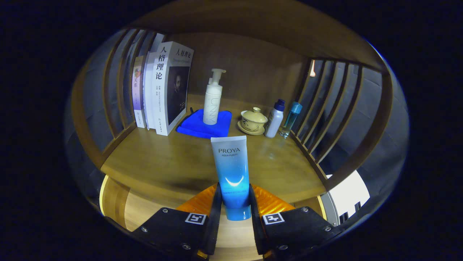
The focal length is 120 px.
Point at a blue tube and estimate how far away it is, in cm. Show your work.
Location: (231, 174)
Opposite edges: (218, 179), (249, 177)
Size in pixels = sqrt((249 - 218)**2 + (179 - 177)**2) = 31 px
Real size ~ 3.2 cm
Depth = focal length * real size / size in pixels = 120 * 3.2 / 31 = 12.4 cm
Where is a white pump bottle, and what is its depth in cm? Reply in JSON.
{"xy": [213, 98], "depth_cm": 28.6}
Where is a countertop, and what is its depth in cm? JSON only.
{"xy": [162, 163], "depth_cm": 19.9}
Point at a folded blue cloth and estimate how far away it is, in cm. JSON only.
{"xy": [205, 127], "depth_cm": 30.4}
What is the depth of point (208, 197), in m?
0.100
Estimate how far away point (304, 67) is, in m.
0.308
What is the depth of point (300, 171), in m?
0.249
